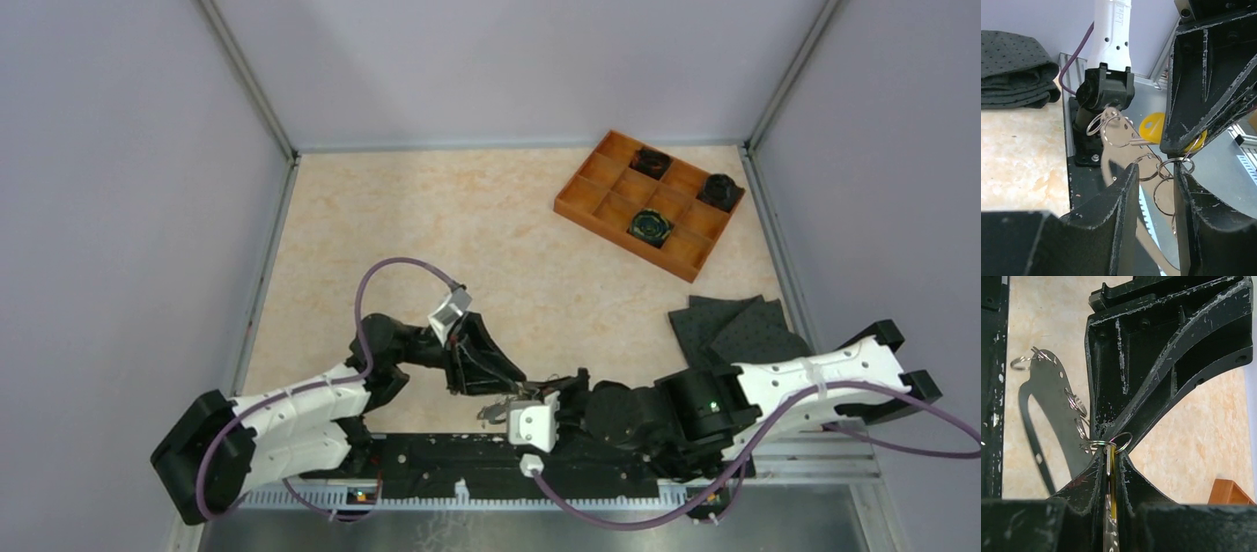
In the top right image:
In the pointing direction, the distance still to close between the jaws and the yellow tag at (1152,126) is 27 mm.
